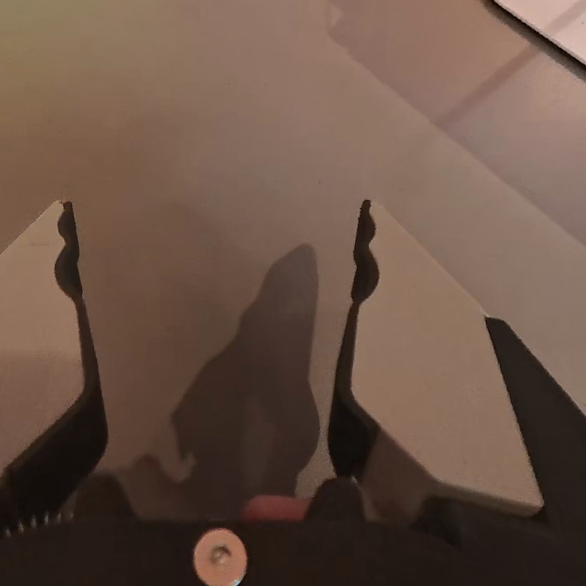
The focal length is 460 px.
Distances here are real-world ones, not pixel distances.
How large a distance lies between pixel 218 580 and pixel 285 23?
24.7 cm

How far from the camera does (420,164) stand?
206mm

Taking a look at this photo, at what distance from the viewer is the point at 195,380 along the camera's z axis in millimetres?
163

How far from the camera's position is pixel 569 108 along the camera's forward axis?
0.735ft

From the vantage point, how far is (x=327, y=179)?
0.198 metres

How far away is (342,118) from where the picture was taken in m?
0.210

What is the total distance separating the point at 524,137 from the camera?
216mm

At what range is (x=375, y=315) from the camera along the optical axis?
0.094 meters

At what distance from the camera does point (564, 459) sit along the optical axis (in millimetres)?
74

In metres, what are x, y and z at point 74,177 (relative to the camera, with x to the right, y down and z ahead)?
(-0.097, -0.051, 0.184)

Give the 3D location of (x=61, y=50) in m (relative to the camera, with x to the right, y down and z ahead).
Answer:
(-0.120, -0.126, 0.208)

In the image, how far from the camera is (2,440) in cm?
6.2

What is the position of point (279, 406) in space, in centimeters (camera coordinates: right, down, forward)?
(-0.7, 3.7, 16.4)
